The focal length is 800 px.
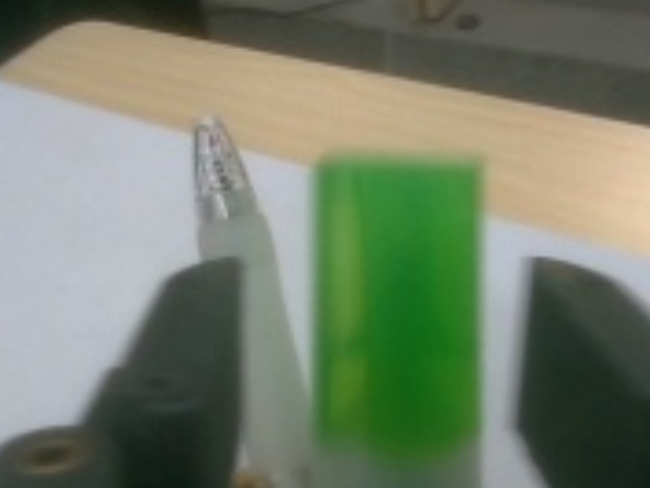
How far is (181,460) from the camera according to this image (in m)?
0.071

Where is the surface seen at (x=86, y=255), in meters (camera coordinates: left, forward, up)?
(0.090, 0.298, -0.004)

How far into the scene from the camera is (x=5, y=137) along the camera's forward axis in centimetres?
36.7

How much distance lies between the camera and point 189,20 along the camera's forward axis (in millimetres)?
1304

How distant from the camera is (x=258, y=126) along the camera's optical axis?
37.9cm

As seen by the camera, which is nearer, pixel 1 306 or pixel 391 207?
pixel 391 207

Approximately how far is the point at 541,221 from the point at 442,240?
0.233 meters

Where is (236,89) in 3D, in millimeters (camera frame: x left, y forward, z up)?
(45, 407, 78)

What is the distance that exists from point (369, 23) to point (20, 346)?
5.351 feet

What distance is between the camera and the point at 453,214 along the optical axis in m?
0.085

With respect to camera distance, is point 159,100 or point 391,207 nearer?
point 391,207

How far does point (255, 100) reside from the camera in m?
0.397

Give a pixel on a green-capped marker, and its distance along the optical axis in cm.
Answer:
[398,240], 8.4 cm

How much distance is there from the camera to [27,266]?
0.976ft

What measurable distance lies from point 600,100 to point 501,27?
1.092ft

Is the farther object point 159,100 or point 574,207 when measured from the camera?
point 159,100

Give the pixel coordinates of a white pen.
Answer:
[244, 258]

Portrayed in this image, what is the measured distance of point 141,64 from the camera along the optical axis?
1.444ft

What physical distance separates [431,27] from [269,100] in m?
1.443
